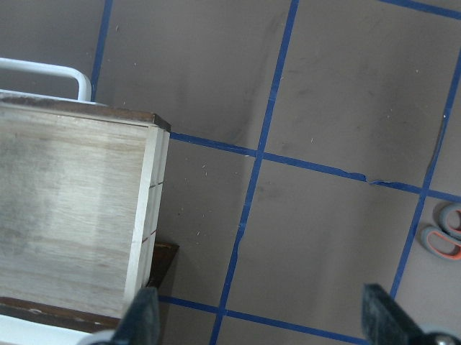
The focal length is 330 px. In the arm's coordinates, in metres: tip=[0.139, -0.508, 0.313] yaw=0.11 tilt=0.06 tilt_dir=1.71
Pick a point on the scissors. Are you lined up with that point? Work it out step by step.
Scissors: pixel (450, 235)
Where the gripper would land: (243, 202)
Error right in the picture ~ 0.294 m
Error up in the picture ~ -0.054 m
Picture right, in the arm's axes = (cos(yaw), sin(yaw)) = (cos(0.11), sin(0.11)) = (0.994, 0.110)
Picture up, in the arm's axes = (-sin(yaw), cos(yaw)) = (-0.110, 0.994)
Move = error right * picture right + error up * picture up = 0.294 * (0.994, 0.110) + (-0.054) * (-0.110, 0.994) = (0.298, -0.021) m
New position = tip + move = (0.139, -0.508) + (0.298, -0.021) = (0.437, -0.529) m
Length of the move = sqrt(0.298**2 + (-0.021)**2) = 0.299 m
Lined up (within 0.02 m)? 0.299 >= 0.02, so no
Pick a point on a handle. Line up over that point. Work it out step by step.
Handle: pixel (429, 231)
Where the gripper would land: (243, 202)
Error right in the picture ~ 0.261 m
Error up in the picture ~ -0.047 m
Picture right, in the arm's axes = (cos(yaw), sin(yaw)) = (cos(0.11), sin(0.11)) = (0.994, 0.110)
Picture up, in the arm's axes = (-sin(yaw), cos(yaw)) = (-0.110, 0.994)
Move = error right * picture right + error up * picture up = 0.261 * (0.994, 0.110) + (-0.047) * (-0.110, 0.994) = (0.265, -0.018) m
New position = tip + move = (0.139, -0.508) + (0.265, -0.018) = (0.404, -0.526) m
Length of the move = sqrt(0.265**2 + (-0.018)**2) = 0.266 m
Lined up before the move (within 0.02 m)? 0.266 >= 0.02, so no
